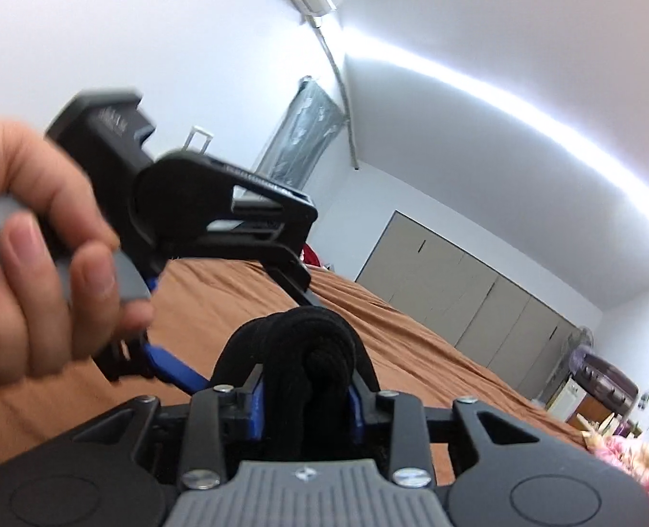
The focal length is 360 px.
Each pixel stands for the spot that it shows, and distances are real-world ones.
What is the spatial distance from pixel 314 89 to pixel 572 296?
2.804m

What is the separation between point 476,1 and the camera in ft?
4.669

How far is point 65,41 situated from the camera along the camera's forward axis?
905 millimetres

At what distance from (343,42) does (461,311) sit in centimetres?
248.4

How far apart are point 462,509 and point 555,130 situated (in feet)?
8.048

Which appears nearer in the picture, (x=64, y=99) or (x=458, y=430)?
(x=458, y=430)

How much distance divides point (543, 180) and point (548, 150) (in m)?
0.292

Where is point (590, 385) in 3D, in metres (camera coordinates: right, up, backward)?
(1.659, -0.713, -1.664)

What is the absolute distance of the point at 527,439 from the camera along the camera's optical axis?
0.213 feet

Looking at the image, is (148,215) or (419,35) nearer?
(148,215)

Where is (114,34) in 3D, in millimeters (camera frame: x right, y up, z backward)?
(-841, 968, -1065)

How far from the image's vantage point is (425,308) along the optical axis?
3.219m

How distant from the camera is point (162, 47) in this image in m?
1.294

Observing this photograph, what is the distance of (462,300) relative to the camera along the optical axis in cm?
310.4

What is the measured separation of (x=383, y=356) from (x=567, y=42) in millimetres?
1859

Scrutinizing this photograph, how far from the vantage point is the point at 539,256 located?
2840mm

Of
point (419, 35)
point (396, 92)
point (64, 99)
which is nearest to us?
point (64, 99)

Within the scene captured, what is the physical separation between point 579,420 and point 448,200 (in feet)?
7.382

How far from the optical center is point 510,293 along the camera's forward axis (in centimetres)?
294.6

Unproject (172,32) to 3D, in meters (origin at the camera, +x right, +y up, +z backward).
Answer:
(-0.672, 1.070, -1.280)

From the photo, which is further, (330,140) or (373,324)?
(330,140)

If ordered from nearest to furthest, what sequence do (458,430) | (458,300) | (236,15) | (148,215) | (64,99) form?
(458,430) < (148,215) < (64,99) < (236,15) < (458,300)

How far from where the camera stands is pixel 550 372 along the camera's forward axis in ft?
8.762
